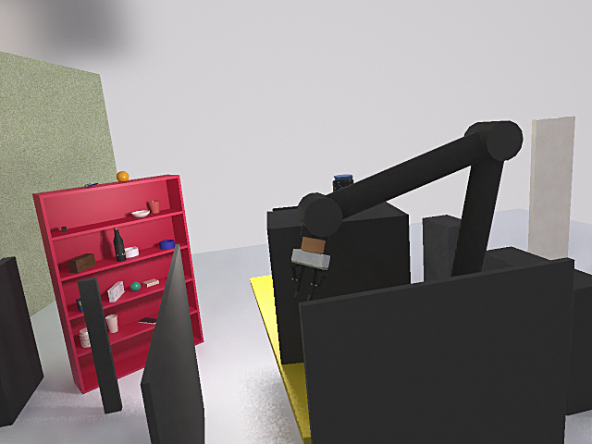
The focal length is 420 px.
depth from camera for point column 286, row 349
Approximately 145 cm

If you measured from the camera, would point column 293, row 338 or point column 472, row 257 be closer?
Point column 472, row 257

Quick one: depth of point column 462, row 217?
Approximately 125 cm

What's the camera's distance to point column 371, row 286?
Approximately 142 cm

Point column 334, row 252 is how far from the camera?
Approximately 139 cm

